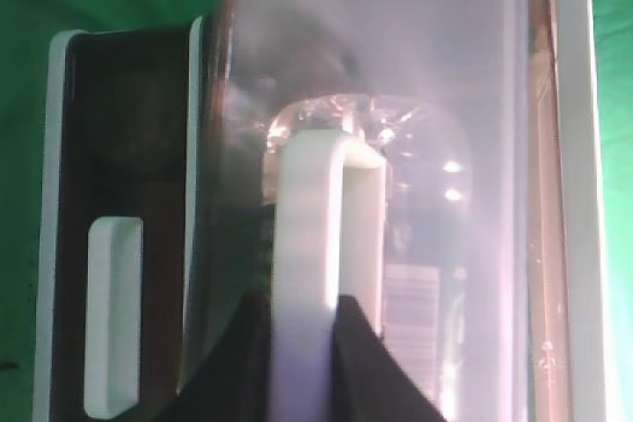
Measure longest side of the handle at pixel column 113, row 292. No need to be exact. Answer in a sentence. Tip to tip, the handle at pixel column 113, row 292 measures about 9 centimeters.
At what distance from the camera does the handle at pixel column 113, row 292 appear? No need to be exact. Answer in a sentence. The handle at pixel column 113, row 292 sits 29 centimeters from the camera.
